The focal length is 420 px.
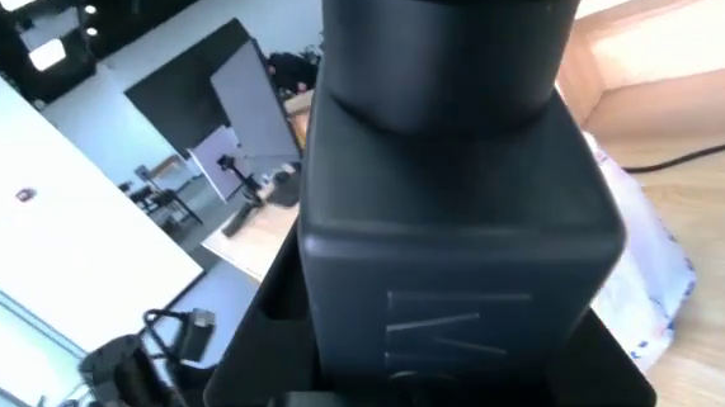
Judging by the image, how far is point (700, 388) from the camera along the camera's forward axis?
0.240 metres

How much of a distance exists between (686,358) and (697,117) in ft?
1.024

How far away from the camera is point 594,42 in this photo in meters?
0.569

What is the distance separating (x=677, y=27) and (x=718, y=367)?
0.429 metres

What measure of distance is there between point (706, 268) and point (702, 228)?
46 millimetres

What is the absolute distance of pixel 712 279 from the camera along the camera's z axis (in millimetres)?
288

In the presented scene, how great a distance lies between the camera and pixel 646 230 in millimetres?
294

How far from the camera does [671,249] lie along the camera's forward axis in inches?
11.55

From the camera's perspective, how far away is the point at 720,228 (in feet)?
1.042

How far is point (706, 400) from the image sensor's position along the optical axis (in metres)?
0.234

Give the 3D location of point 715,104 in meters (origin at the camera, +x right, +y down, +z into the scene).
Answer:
(0.388, -0.109, 0.440)

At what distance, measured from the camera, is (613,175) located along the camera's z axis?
0.976 feet

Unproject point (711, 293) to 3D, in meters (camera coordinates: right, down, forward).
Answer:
(0.247, 0.064, 0.280)

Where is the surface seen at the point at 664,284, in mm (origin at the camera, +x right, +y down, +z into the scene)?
(216, 58, 285)

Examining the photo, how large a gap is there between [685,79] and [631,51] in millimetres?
74

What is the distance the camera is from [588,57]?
580 mm

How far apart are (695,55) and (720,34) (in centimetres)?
3.3
